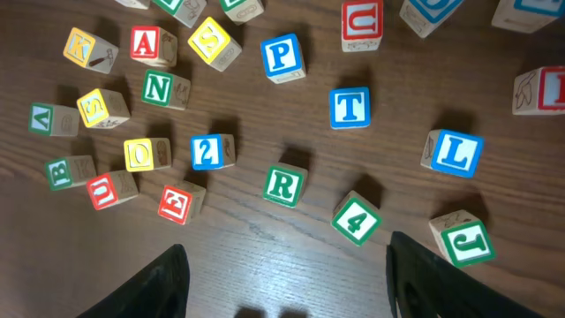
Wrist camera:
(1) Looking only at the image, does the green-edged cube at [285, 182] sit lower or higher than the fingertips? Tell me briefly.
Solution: The green-edged cube at [285, 182] is higher in the image.
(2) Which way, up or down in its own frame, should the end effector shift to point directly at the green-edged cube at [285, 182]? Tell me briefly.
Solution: It's down.
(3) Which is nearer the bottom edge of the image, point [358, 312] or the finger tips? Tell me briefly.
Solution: Point [358, 312] is closer to the bottom edge than the finger tips.
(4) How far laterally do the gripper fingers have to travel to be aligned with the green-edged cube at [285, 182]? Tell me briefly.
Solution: About 0.4 cm right.
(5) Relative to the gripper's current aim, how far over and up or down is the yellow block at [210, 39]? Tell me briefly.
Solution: Move 6.1 cm left and 6.2 cm up.
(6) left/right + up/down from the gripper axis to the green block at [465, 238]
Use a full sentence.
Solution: It's 13.7 cm right and 7.1 cm down in the gripper's frame.
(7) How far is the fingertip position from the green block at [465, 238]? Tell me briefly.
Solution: I estimate 18.1 cm.
